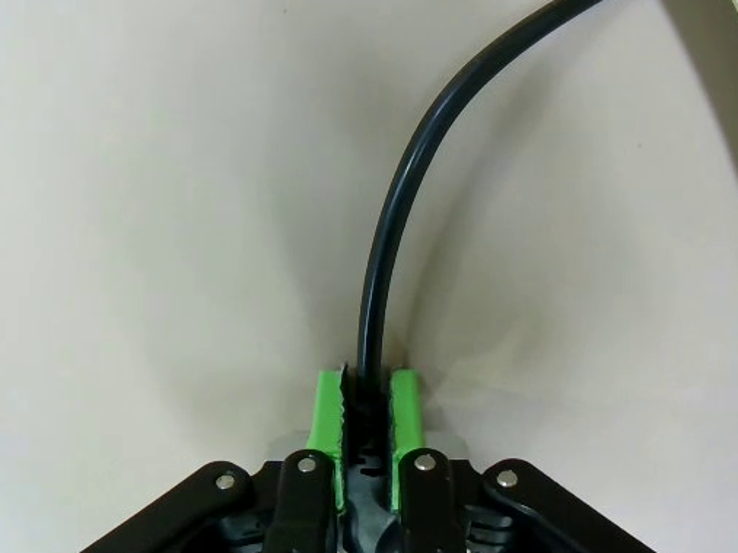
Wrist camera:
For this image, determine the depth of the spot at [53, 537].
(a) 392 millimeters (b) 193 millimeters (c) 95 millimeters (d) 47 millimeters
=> (b)
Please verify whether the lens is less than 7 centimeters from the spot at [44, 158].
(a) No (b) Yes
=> (a)
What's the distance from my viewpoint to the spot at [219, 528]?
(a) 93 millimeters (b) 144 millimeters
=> (a)
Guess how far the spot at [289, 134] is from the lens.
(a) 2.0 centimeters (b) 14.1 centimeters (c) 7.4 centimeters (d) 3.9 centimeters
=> (b)
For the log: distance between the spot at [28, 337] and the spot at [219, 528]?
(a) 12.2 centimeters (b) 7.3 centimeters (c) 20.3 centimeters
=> (a)
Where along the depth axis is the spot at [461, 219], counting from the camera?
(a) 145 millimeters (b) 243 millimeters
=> (a)
